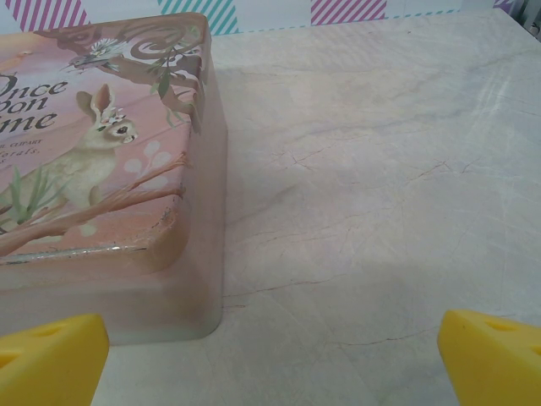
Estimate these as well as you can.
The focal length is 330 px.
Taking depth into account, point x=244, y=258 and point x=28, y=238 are 11 centimeters apart.
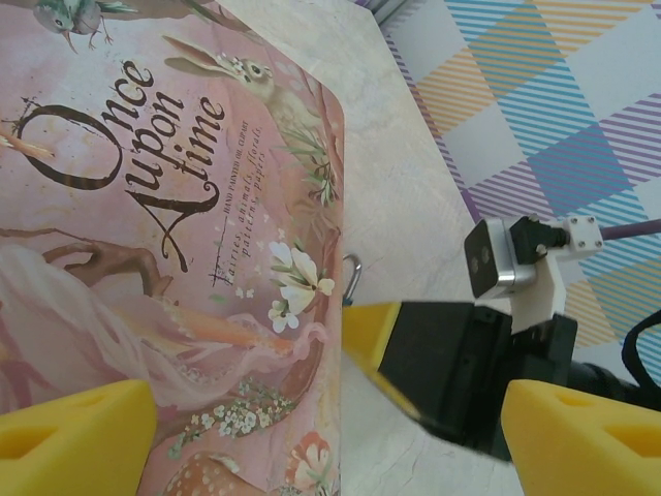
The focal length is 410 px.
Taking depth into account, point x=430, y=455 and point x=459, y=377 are 15 centimeters apart.
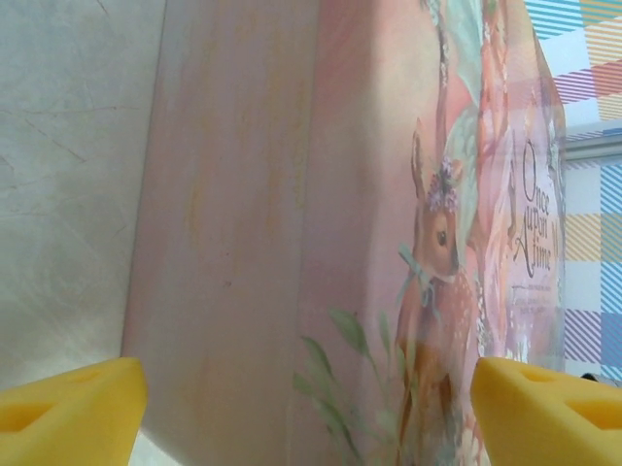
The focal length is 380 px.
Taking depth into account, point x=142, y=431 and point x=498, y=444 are 9 centimeters apart.
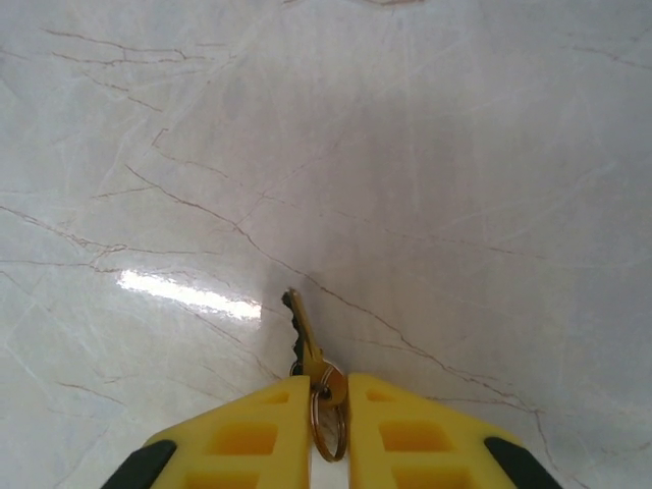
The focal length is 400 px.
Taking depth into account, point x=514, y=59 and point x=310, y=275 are 6 centimeters apart.
